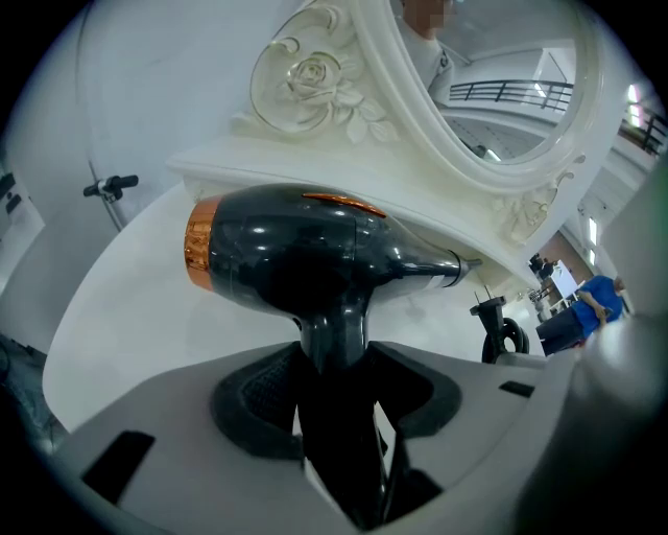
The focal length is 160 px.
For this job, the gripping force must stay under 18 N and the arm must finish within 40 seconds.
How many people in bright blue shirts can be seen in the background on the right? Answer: There is one person in a bright blue shirt.
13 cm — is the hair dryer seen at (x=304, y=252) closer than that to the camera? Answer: yes
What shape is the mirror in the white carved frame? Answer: Rounded, like an oval
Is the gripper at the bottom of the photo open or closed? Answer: The gripper is open, with its black jaws apart.
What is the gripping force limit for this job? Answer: The gripping force must stay under 18 N.
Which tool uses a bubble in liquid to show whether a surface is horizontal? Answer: A spirit level
